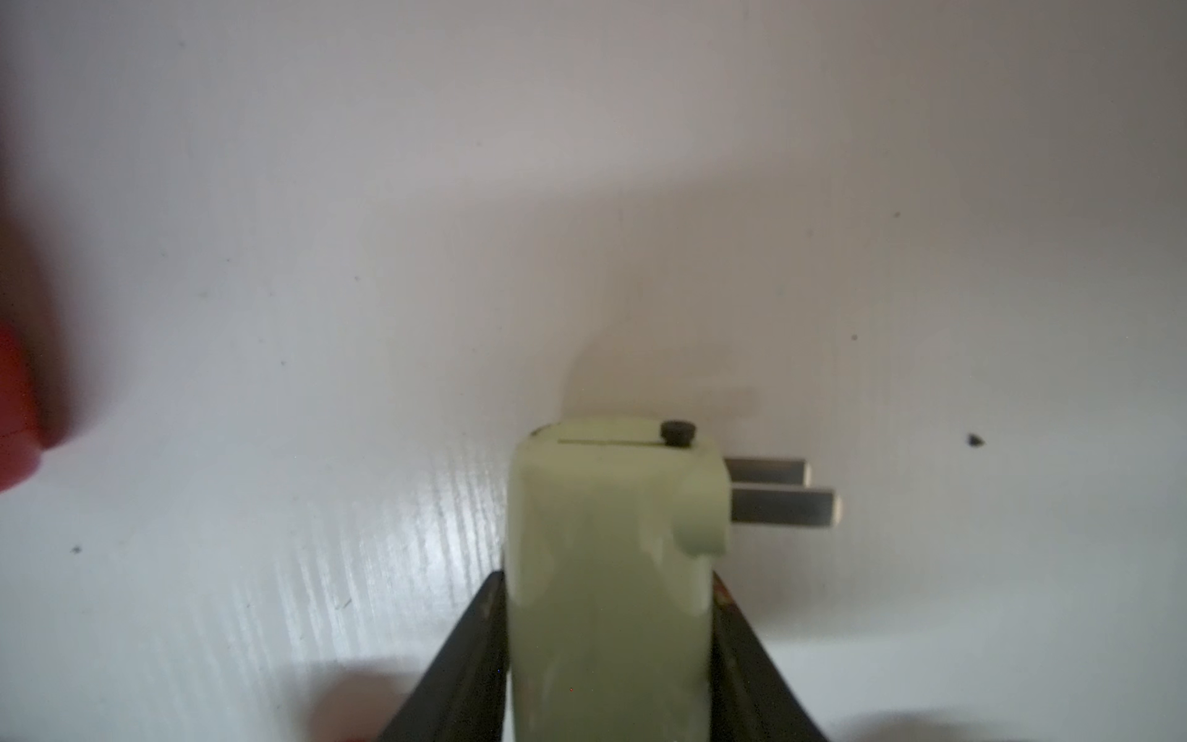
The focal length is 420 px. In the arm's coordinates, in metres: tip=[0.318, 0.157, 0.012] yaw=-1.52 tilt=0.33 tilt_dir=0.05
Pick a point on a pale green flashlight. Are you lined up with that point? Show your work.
Pale green flashlight: pixel (609, 577)
Spot straight below the gripper: (606, 600)
Offset right in the image: about 0.000 m
Offset up in the image: about 0.019 m
Image right, in the arm's axes = (cos(yaw), sin(yaw)) = (cos(-1.52), sin(-1.52)) = (0.051, -0.999)
Image up, in the arm's axes = (-sin(yaw), cos(yaw)) = (0.999, 0.051)
Move = offset right * image right + offset up * image up = 0.000 * (0.051, -0.999) + 0.019 * (0.999, 0.051) = (0.019, 0.001) m
Target = tip + move = (0.318, 0.157) + (0.019, 0.001) = (0.337, 0.158) m
Length of the move = sqrt(0.019^2 + 0.001^2) = 0.019 m
Lined up (within 0.02 m)? 0.019 < 0.02, so yes
